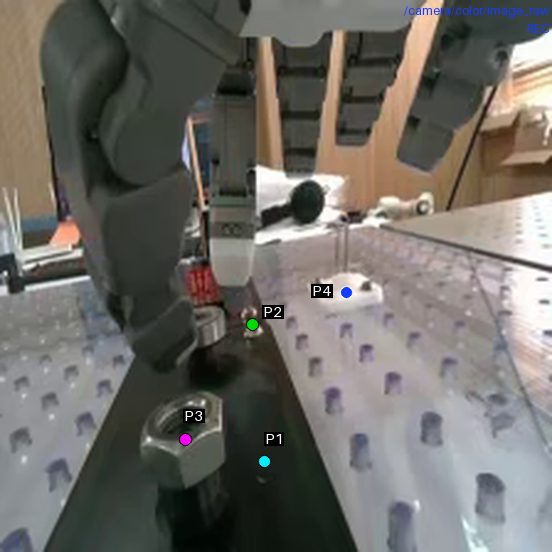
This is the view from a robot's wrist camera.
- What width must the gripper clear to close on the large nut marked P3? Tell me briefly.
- Just about 0.7 inches.
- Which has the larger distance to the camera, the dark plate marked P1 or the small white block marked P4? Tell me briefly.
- The small white block sits farther back.
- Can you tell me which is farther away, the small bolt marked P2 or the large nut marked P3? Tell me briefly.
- Farther: the small bolt
